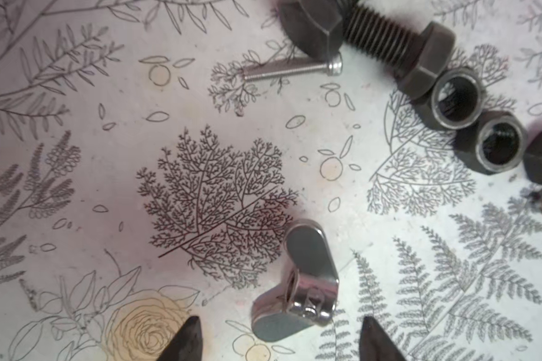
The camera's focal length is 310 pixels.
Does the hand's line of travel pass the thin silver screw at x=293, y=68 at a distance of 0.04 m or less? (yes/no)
no

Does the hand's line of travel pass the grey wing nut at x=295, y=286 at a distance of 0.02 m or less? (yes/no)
yes

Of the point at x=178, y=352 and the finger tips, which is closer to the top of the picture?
The finger tips are closer to the top edge than the point at x=178, y=352.

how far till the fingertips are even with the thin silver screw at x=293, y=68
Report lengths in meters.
Approx. 0.050 m.

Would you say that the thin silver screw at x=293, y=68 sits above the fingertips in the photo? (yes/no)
Yes.

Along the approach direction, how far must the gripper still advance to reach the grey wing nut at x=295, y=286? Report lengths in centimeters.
Something like 2.1 cm.

